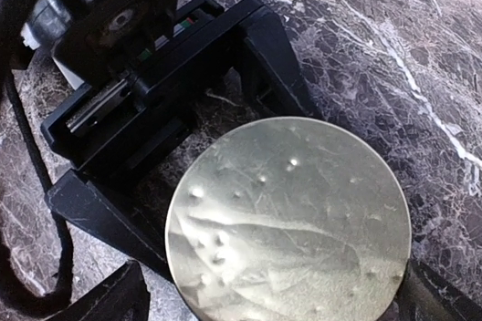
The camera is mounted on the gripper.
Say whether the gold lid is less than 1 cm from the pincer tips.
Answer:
nope
